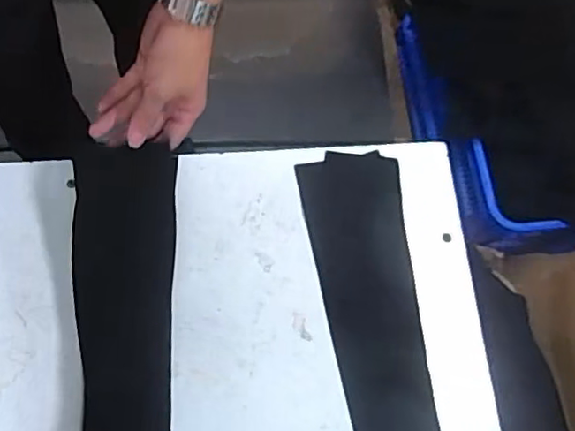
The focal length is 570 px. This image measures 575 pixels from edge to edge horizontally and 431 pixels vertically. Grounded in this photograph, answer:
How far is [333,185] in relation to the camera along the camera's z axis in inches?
27.34

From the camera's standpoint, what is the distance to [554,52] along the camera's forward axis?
1450 millimetres

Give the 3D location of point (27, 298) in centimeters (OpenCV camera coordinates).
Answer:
(-28.1, 9.0, 57.6)

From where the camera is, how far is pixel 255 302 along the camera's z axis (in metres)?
0.638

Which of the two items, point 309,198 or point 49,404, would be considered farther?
point 309,198

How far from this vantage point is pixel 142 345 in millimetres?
558

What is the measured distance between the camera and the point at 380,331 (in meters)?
0.654

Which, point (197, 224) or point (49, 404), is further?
point (197, 224)

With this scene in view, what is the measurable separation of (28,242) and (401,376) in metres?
0.427

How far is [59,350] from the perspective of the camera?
565 mm

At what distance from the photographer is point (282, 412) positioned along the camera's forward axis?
0.608m

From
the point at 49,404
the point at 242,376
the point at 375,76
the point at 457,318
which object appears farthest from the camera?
the point at 375,76

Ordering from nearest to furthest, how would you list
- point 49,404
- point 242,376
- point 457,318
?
point 49,404 < point 242,376 < point 457,318

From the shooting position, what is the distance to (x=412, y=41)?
1547mm

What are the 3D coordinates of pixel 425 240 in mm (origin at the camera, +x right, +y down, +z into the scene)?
(146, 32, 708)

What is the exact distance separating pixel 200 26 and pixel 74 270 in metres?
0.288

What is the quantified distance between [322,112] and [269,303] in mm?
891

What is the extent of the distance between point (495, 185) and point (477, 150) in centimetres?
7.8

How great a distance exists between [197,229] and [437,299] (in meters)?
0.272

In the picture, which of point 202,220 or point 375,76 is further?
point 375,76

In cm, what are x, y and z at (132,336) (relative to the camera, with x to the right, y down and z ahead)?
(-15.7, 12.4, 55.6)

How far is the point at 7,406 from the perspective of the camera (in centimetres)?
53.8

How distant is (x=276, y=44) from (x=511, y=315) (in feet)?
2.665
